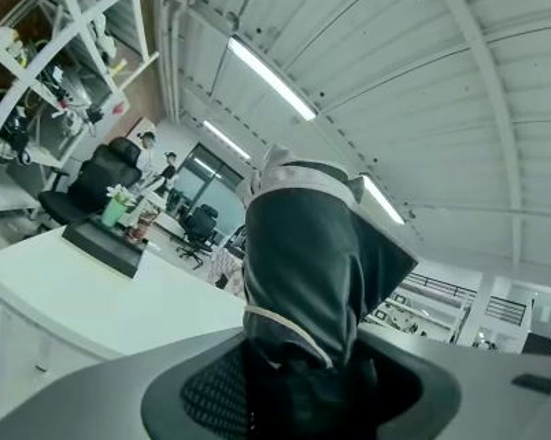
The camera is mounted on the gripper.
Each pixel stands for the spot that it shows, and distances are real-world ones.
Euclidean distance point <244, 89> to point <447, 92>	279 centimeters.
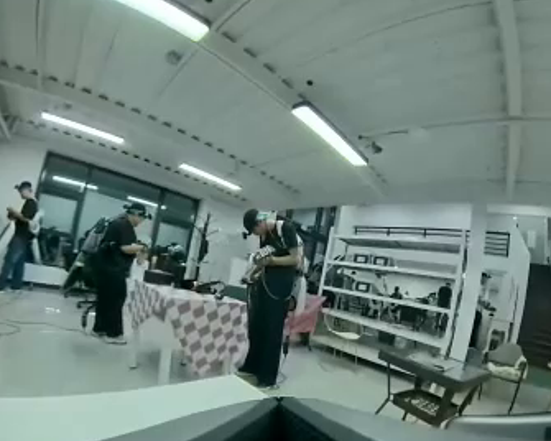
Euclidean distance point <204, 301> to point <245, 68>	198 centimeters.
